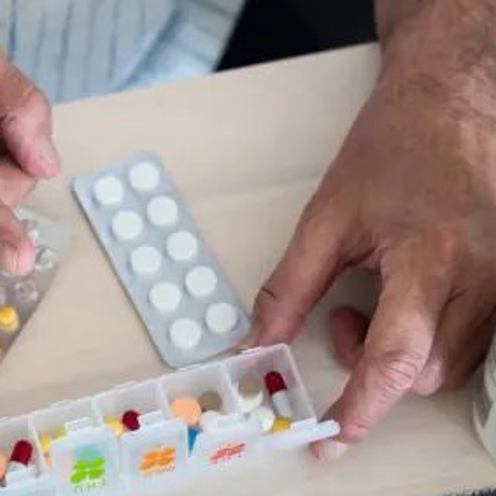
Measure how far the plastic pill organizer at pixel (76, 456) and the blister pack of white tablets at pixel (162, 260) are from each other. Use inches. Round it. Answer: 4 in.
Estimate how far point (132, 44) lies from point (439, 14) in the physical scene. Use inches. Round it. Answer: 8 in.
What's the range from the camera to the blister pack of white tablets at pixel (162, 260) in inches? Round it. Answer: 29 in.
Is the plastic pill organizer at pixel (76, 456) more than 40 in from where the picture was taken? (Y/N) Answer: N.
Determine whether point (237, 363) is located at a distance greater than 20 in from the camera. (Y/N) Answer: Y.
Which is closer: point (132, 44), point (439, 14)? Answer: Point (439, 14).
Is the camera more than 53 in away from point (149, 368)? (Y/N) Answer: N.
